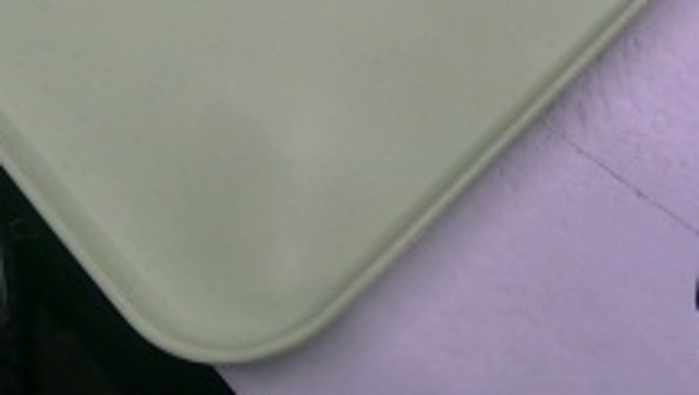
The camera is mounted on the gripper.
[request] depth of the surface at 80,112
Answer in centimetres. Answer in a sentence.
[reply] Looking through the camera, the surface at 80,112 is about 20.9 centimetres away.
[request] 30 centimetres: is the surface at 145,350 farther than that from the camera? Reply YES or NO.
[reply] NO.
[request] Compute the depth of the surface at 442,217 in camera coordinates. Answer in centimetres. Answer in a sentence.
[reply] The distance from the camera to the surface at 442,217 comes out to 19.2 centimetres.
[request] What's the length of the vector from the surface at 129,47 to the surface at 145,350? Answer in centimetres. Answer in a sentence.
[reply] Taking depth into account, the surface at 129,47 and the surface at 145,350 are 9.5 centimetres apart.
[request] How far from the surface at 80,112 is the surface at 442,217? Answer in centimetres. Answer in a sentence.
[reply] distance from the surface at 442,217 to the surface at 80,112 is roughly 11.2 centimetres
